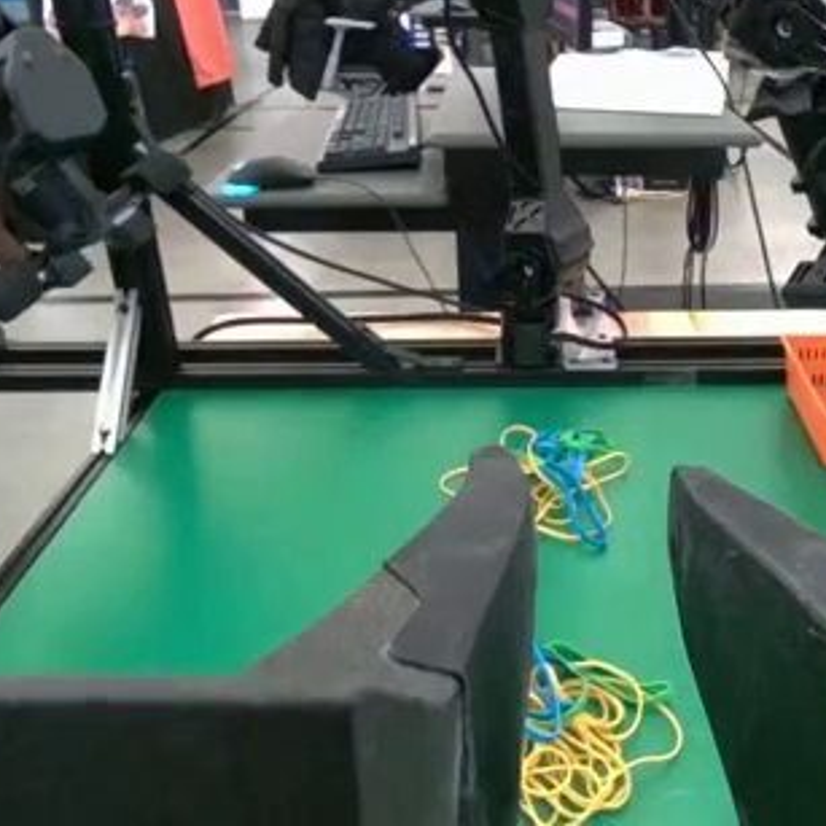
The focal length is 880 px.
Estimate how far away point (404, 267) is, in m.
1.237
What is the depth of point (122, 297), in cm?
78.4
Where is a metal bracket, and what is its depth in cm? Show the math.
Pixel: (125, 329)
Edges: (105, 452), (130, 290)
Size in pixels = sqrt((130 - 105)**2 + (452 - 290)**2) = 164 px
Actual size ~ 14.8 cm
Depth = focal length * actual size / size in pixels = 880 * 14.8 / 164 = 79.4 cm
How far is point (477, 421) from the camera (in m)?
0.782
